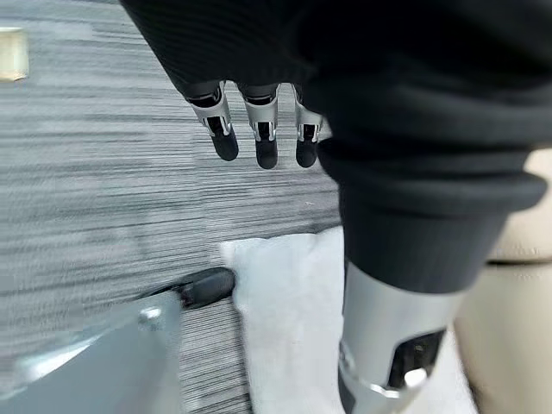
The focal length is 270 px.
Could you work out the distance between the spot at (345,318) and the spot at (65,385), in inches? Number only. 8.0
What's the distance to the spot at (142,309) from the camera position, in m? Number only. 0.293
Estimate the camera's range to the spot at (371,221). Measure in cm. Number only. 5.7
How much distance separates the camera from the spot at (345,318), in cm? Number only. 7.2
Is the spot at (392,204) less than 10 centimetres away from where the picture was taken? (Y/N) Y
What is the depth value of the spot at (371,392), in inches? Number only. 2.7
